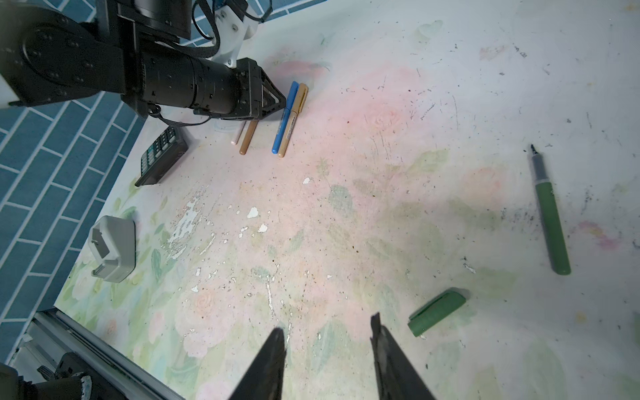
Q: State the lateral offset of the blue pen seen at x=294, y=84 with respect to the gripper tips. A rough figure will do.
A: Left by 51 millimetres
Q: State the lateral offset of the dark green pen seen at x=552, y=227 with respect to the gripper tips. A rough figure will do.
A: Right by 209 millimetres
Q: Give the along-axis distance from the fingertip plane to the dark green pen seen at x=552, y=227. A rough figure will do.
A: 113 millimetres
